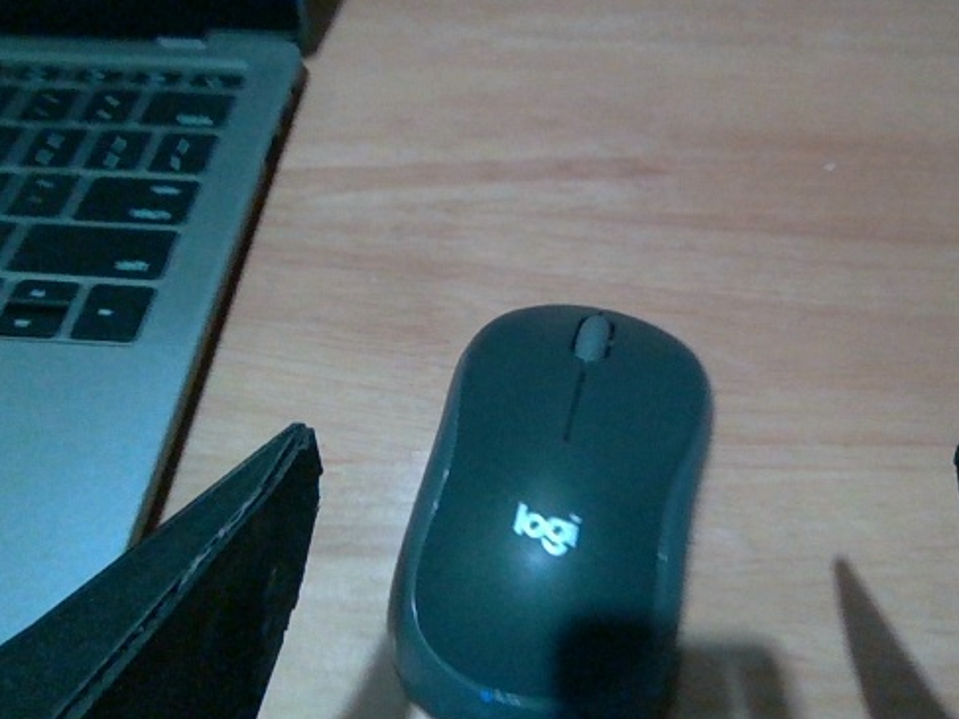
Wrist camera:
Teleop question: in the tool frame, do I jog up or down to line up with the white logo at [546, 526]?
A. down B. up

A

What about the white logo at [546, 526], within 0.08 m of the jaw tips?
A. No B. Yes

B

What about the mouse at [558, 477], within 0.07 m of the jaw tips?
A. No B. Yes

B

